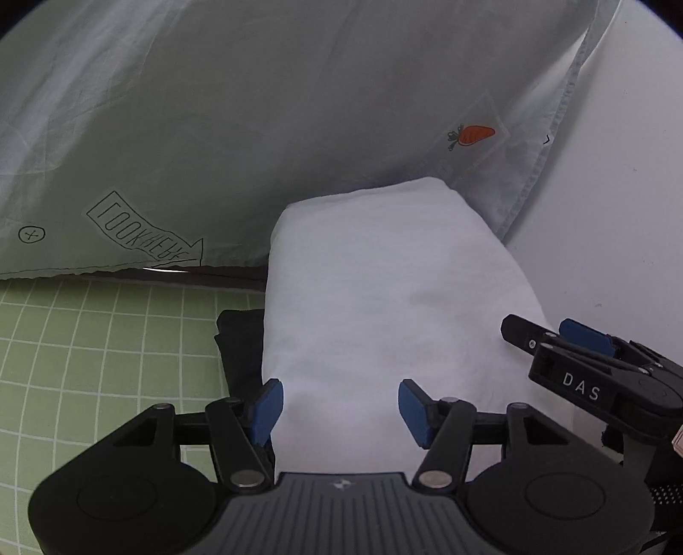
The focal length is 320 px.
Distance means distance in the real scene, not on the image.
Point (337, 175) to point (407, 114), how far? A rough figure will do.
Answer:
0.08m
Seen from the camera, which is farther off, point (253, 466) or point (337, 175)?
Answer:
point (337, 175)
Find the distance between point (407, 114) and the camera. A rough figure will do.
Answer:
0.23m
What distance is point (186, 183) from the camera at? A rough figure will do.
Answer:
0.21m
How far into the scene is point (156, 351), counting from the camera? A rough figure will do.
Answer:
0.26m
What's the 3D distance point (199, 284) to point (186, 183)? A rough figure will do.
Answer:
0.14m
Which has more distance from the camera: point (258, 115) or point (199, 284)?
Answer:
point (199, 284)
